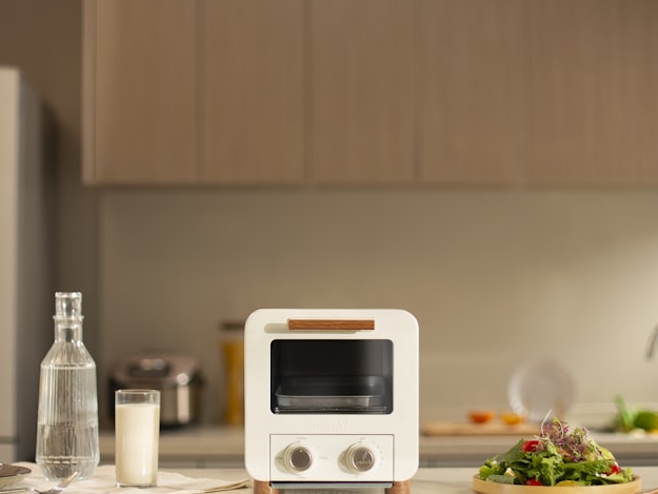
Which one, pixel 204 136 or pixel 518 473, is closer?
pixel 518 473

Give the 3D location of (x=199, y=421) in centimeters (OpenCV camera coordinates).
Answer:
(-43, 58, 356)

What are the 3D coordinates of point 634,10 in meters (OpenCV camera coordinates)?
(0.97, -0.75, 3.41)

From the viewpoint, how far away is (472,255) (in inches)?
147

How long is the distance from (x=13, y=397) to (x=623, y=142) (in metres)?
2.00

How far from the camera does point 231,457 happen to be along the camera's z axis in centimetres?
312

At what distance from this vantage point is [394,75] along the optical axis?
3357 mm

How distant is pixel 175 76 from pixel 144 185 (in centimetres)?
38

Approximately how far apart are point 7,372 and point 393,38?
153 cm

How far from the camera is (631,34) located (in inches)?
134

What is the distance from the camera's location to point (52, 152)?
3.68 meters

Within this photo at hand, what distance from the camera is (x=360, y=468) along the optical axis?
66.5 inches

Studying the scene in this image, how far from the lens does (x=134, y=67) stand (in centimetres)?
332

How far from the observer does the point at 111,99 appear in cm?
331

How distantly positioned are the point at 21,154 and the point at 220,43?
692 millimetres

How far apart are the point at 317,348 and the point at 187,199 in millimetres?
2071

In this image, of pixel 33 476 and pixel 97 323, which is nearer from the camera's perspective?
pixel 33 476

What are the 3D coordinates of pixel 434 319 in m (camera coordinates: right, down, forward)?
(0.36, 0.25, 3.71)

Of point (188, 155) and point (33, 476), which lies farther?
point (188, 155)

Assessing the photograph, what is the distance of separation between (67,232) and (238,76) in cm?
86

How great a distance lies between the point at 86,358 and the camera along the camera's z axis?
1750 mm
